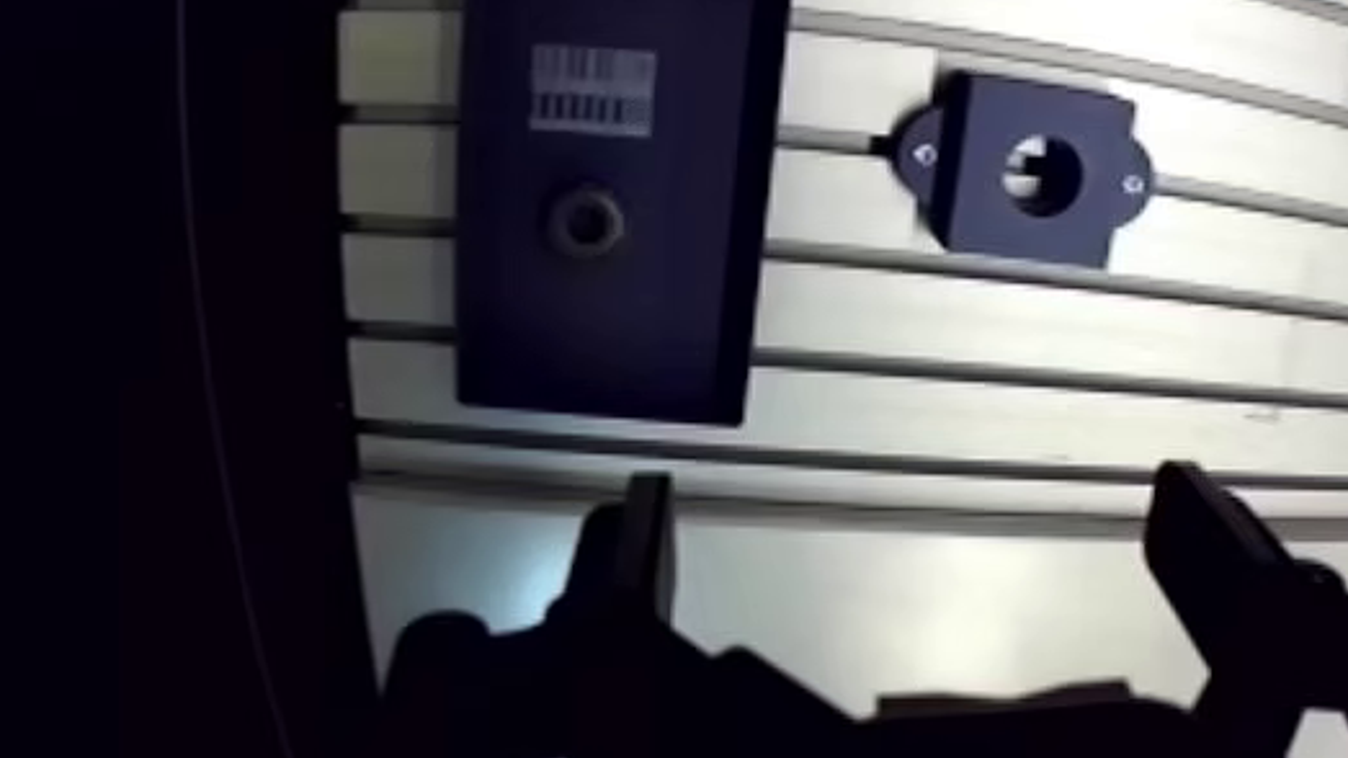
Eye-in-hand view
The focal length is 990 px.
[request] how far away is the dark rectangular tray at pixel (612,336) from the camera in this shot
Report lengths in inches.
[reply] 17.0
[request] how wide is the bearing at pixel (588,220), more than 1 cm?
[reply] Yes.
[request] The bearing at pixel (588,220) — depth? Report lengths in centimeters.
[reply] 40.8
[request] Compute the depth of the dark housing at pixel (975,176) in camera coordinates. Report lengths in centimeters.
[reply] 39.0
